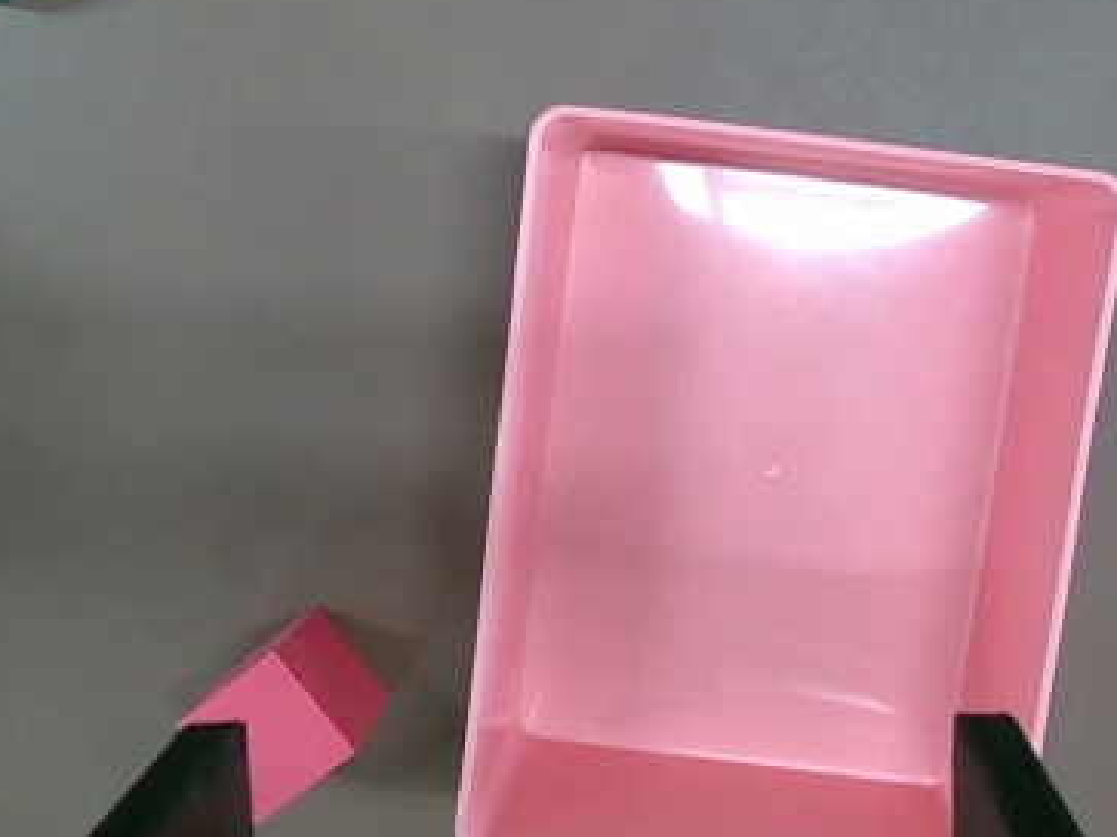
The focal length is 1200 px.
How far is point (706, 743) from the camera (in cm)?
59.5
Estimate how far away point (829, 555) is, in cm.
58.4
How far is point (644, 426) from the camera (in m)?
0.580
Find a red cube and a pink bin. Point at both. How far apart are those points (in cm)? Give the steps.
Red cube: pixel (296, 700), depth ≈ 53.4 cm
Pink bin: pixel (524, 481), depth ≈ 53.7 cm
Difference across the image ≈ 14.2 cm
Depth difference = 53.7 − 53.4 = 0.3 cm
Total distance = √(difference across the image² + depth difference²) = √(14.2² + 0.3²) = 14.2 cm
